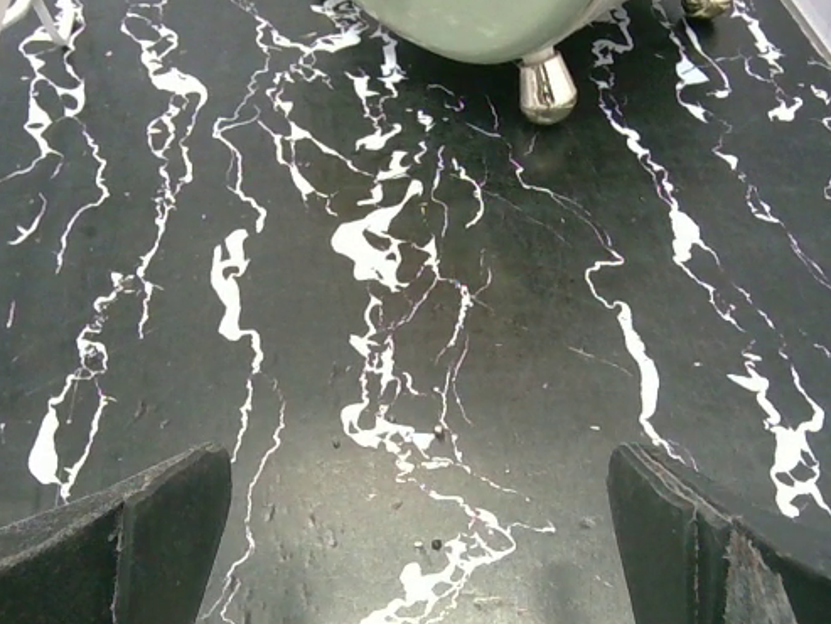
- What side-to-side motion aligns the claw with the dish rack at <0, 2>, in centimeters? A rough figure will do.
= left: 17
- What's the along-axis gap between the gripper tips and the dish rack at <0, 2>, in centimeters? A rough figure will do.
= 20
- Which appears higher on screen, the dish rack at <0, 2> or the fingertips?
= the dish rack at <0, 2>
